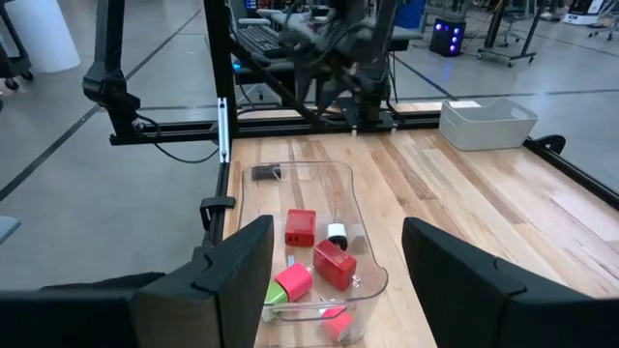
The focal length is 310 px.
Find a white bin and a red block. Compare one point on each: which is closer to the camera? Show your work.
White bin: at (488, 127), depth ~ 72.5 cm
Red block: at (302, 217), depth ~ 51.1 cm
Comparison: 51.1 < 72.5
Answer: red block
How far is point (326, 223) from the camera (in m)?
0.544
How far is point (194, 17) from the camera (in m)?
5.782
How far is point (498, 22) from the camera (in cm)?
489.4
